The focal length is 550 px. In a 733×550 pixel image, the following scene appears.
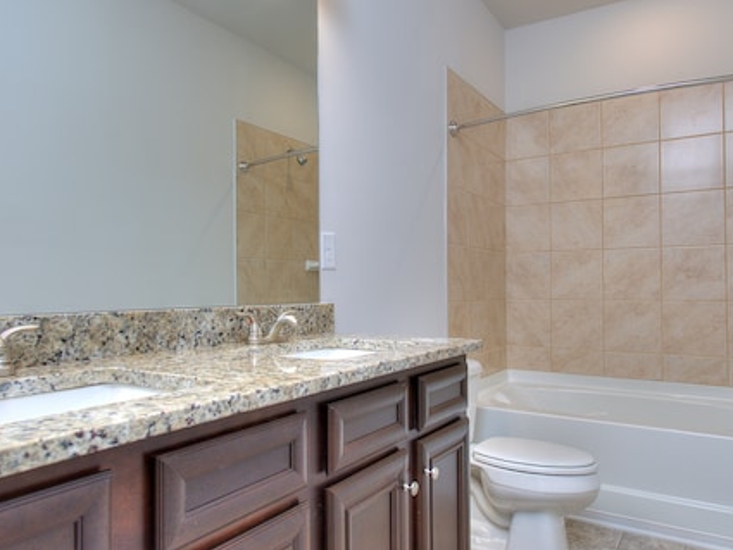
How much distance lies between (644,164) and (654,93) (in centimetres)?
38

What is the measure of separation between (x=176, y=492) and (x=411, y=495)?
28.8 inches

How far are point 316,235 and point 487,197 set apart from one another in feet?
5.52

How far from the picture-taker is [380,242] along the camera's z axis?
2.17 meters

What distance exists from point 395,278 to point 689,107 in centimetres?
202

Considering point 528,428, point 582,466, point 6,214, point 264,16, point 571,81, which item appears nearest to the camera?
point 6,214

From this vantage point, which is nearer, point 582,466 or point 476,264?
point 582,466

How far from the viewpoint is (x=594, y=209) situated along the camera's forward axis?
3.31 m

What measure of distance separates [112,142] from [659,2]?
3161mm

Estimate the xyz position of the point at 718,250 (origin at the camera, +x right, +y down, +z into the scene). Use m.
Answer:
(1.84, -0.13, 3.03)

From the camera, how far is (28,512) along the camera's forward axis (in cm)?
53

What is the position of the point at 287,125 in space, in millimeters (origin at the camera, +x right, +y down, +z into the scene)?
(-262, -488, 1766)

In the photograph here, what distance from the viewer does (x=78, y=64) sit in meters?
1.18

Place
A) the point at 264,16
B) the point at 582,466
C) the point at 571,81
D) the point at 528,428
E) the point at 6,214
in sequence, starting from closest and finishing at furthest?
1. the point at 6,214
2. the point at 264,16
3. the point at 582,466
4. the point at 528,428
5. the point at 571,81

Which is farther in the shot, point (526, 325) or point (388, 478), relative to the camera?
point (526, 325)

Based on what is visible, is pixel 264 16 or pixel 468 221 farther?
pixel 468 221

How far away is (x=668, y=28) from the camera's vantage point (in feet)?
10.4

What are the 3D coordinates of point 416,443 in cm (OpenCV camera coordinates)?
(12, 41, 132)

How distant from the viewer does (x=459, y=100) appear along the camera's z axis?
2897mm

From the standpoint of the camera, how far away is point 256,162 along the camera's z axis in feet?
5.47

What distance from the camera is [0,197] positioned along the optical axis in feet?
3.35

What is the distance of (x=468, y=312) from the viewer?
292cm

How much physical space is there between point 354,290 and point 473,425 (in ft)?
3.54
